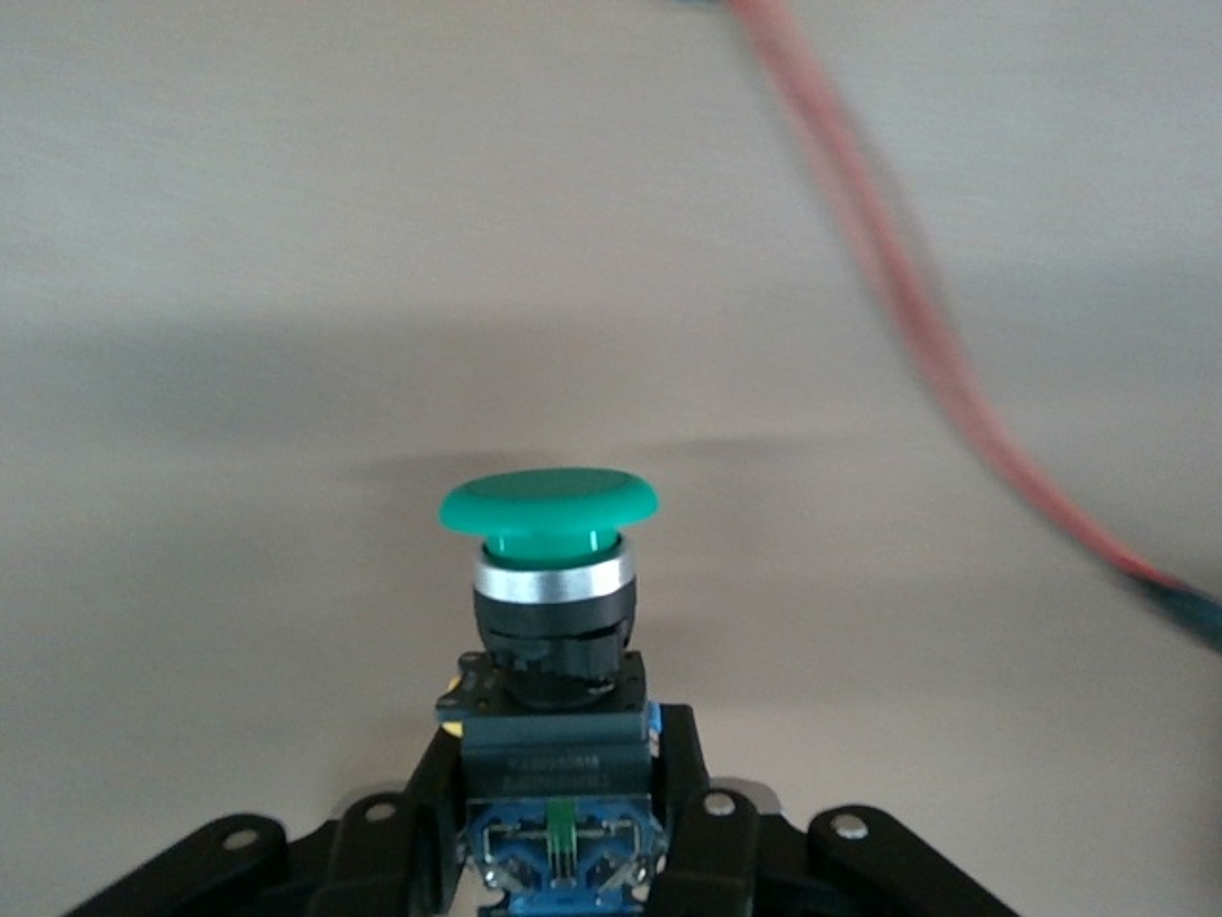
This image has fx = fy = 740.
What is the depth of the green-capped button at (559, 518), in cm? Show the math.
True span ≈ 3.4 cm
Opposite edges: (440, 518), (644, 518)
Span in pixels = 644 - 440 = 204 px
Distance = focal length · true span / span in pixels = 740 · 3.4 / 204 = 12.3 cm
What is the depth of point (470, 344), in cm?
18.5
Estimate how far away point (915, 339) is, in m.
0.185
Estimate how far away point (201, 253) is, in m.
0.177
